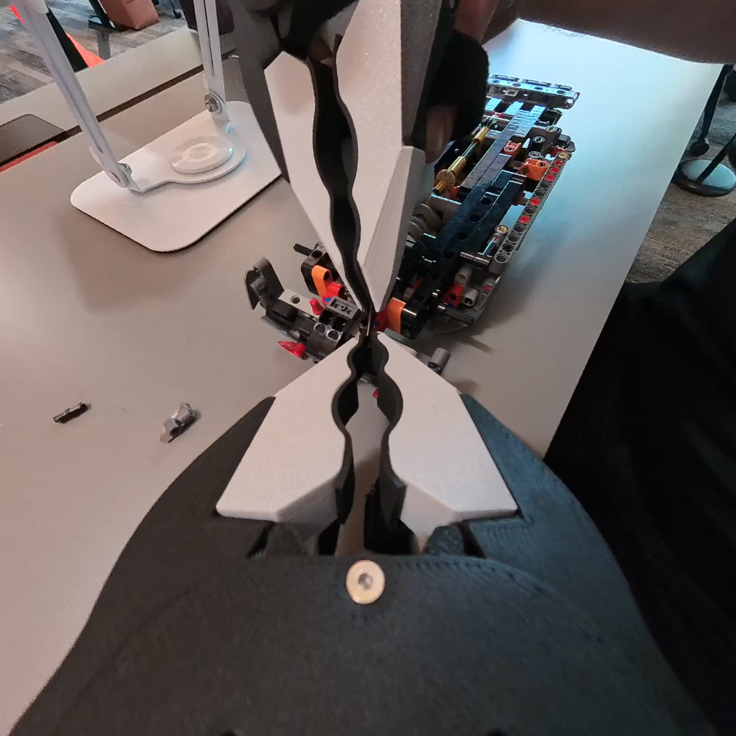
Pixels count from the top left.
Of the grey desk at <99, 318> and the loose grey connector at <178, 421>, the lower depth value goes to the loose grey connector.
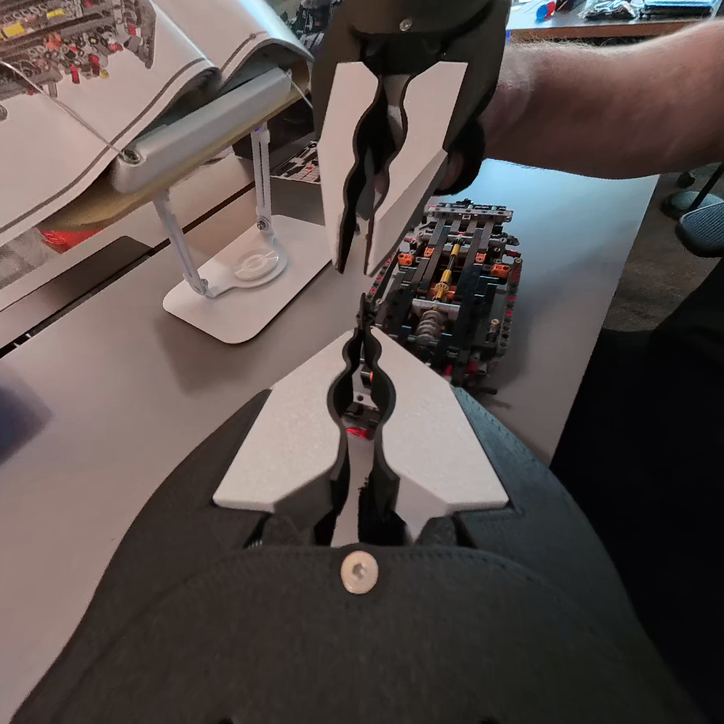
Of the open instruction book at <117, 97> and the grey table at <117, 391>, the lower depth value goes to the open instruction book.
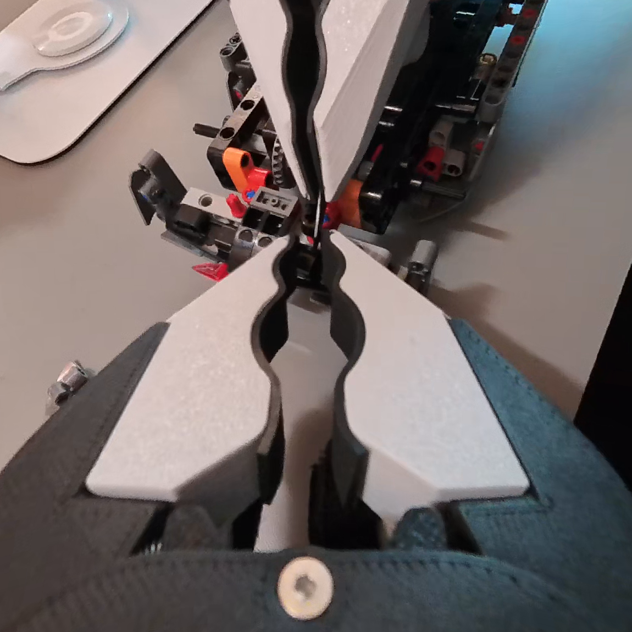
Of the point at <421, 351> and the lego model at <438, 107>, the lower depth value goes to the point at <421, 351>.
